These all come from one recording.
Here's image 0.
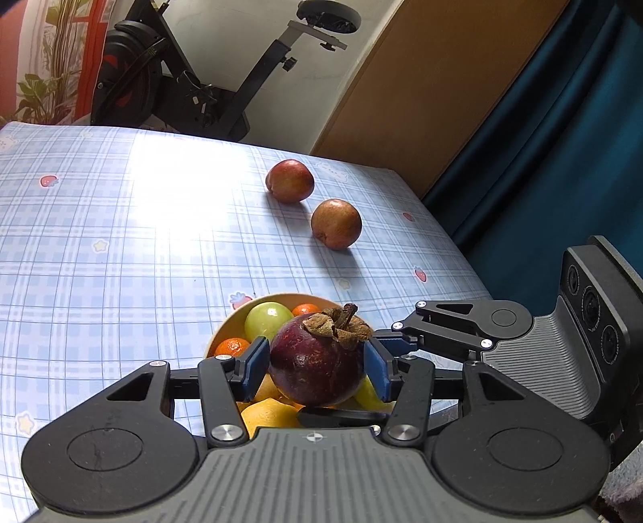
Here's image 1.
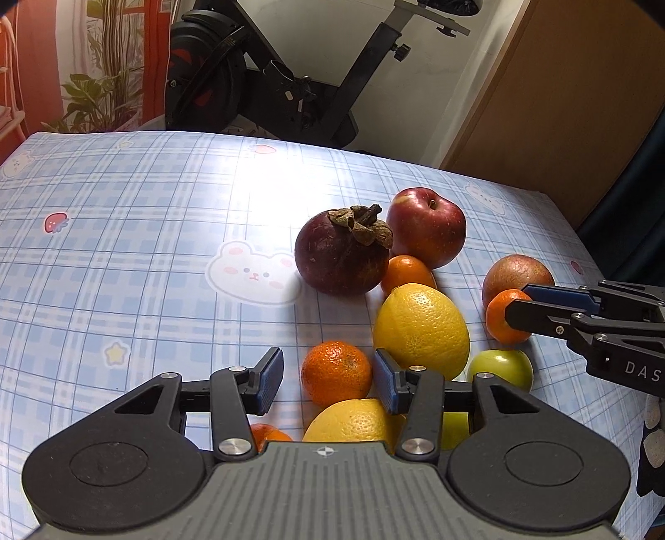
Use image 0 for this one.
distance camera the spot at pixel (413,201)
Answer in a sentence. I'd say 62.0 centimetres.
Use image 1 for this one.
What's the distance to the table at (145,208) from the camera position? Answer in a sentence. I'd estimate 22.3 centimetres.
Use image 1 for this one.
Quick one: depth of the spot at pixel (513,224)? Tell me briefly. About 35.7 centimetres.
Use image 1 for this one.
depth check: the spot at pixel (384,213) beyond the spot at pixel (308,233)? yes
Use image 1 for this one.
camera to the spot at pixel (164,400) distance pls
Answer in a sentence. It's roughly 7.6 centimetres from the lens.
